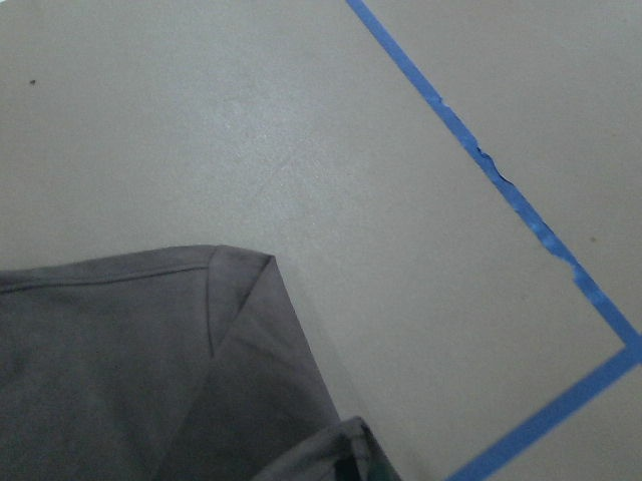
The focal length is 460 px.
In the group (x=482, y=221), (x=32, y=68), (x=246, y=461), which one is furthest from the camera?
(x=32, y=68)

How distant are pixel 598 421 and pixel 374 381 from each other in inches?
4.24

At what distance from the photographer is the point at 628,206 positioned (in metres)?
0.261

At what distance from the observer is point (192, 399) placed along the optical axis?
0.219 m

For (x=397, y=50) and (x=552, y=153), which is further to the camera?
(x=397, y=50)

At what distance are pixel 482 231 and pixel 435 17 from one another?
6.19 inches

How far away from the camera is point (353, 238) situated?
0.833 ft

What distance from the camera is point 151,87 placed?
28.9 cm

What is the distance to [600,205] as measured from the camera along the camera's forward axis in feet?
0.856

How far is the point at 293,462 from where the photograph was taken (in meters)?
0.179

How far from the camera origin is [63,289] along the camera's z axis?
239 mm

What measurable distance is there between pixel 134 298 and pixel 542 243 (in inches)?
8.62

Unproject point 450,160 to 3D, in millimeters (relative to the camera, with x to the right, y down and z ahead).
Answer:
(76, -46, 273)

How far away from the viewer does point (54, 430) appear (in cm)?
21.5

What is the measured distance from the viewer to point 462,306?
0.789 ft

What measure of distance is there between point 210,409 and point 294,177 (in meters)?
0.131

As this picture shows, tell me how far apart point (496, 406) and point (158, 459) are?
0.521ft

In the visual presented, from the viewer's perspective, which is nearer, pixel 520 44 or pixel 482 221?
pixel 482 221

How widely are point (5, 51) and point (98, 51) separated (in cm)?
6.0

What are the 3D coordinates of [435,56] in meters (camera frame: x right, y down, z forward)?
(0.074, -0.118, 0.301)

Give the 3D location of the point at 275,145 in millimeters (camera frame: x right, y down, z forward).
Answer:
(-28, -55, 275)

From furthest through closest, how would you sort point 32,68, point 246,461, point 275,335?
point 32,68 → point 275,335 → point 246,461

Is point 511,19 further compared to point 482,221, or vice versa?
point 511,19
